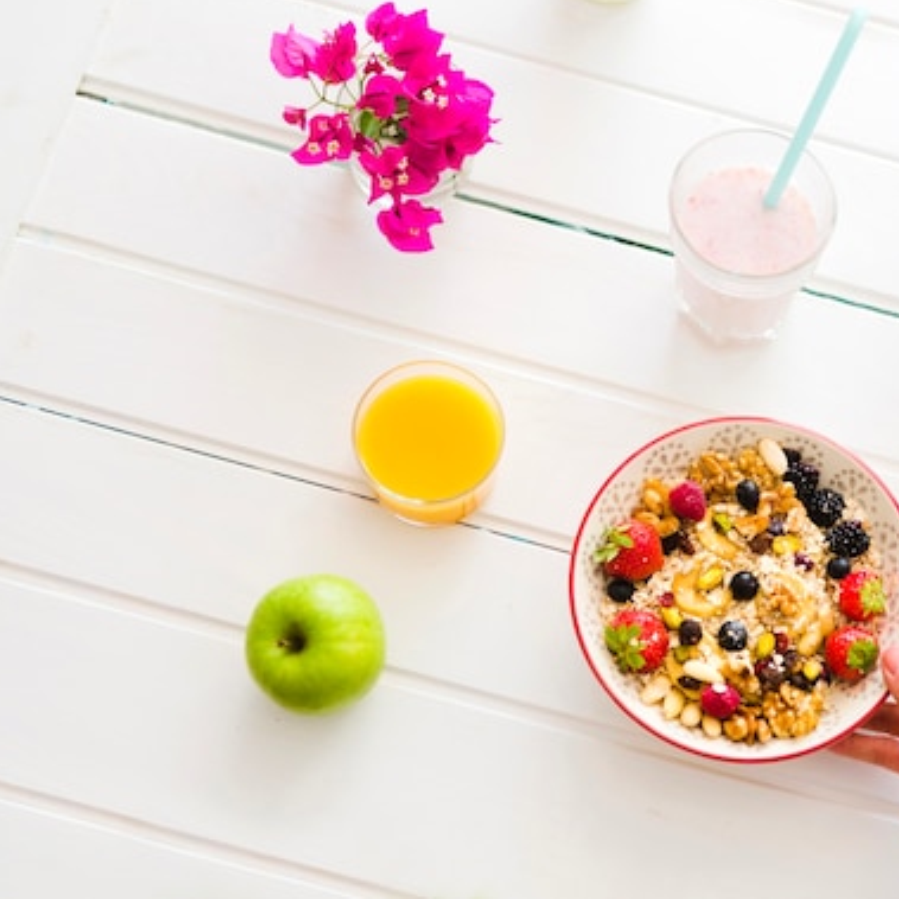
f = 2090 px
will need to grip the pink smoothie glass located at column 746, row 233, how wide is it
8.2 centimetres

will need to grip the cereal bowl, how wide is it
17.5 centimetres

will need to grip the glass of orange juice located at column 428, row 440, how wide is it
7.9 centimetres

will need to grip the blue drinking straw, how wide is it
0.7 centimetres

